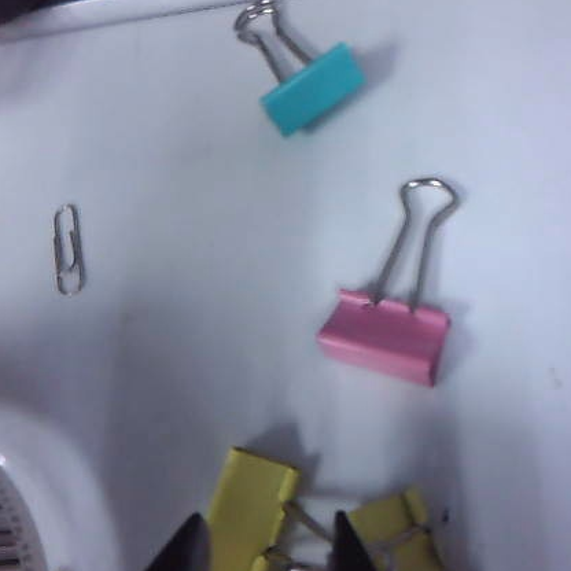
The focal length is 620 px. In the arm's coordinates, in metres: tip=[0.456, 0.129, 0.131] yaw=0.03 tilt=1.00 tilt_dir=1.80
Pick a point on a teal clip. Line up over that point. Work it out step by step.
Teal clip: pixel (313, 88)
Spot straight below the gripper: (347, 531)
Offset right in the picture ≈ -0.006 m
Offset up in the picture ≈ 0.103 m
Picture right, in the arm's axes = (cos(yaw), sin(yaw)) = (cos(0.03), sin(0.03)) = (1.000, 0.030)
Picture up, in the arm's axes = (-sin(yaw), cos(yaw)) = (-0.030, 1.000)
Move = offset right × picture right + offset up × picture up = -0.006 × (1.000, 0.030) + 0.103 × (-0.030, 1.000) = (-0.009, 0.103) m
New position = tip + move = (0.456, 0.129) + (-0.009, 0.103) = (0.447, 0.232) m
Length of the move = √((-0.009)² + 0.103²) = 0.103 m
Lined up before the move (within 0.02 m)? 0.103 ≥ 0.02, so no
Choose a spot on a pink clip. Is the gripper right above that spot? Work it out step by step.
Pink clip: pixel (386, 339)
Spot straight below the gripper: (347, 531)
Offset right in the picture ≈ 0.011 m
Offset up in the picture ≈ 0.038 m
Picture right, in the arm's axes = (cos(yaw), sin(yaw)) = (cos(0.03), sin(0.03)) = (1.000, 0.030)
Picture up, in the arm's axes = (-sin(yaw), cos(yaw)) = (-0.030, 1.000)
Move = offset right × picture right + offset up × picture up = 0.011 × (1.000, 0.030) + 0.038 × (-0.030, 1.000) = (0.010, 0.038) m
New position = tip + move = (0.456, 0.129) + (0.010, 0.038) = (0.466, 0.167) m
Length of the move = √(0.010² + 0.038²) = 0.039 m
Lined up (within 0.02 m)? 0.039 ≥ 0.02, so no
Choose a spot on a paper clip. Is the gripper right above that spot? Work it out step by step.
Paper clip: pixel (67, 246)
Spot straight below the gripper: (347, 531)
Offset right in the picture ≈ -0.082 m
Offset up in the picture ≈ 0.073 m
Picture right, in the arm's axes = (cos(yaw), sin(yaw)) = (cos(0.03), sin(0.03)) = (1.000, 0.030)
Picture up, in the arm's axes = (-sin(yaw), cos(yaw)) = (-0.030, 1.000)
Move = offset right × picture right + offset up × picture up = -0.082 × (1.000, 0.030) + 0.073 × (-0.030, 1.000) = (-0.084, 0.071) m
New position = tip + move = (0.456, 0.129) + (-0.084, 0.071) = (0.372, 0.200) m
Length of the move = √((-0.084)² + 0.071²) = 0.110 m
Lined up (within 0.02 m)? 0.110 ≥ 0.02, so no
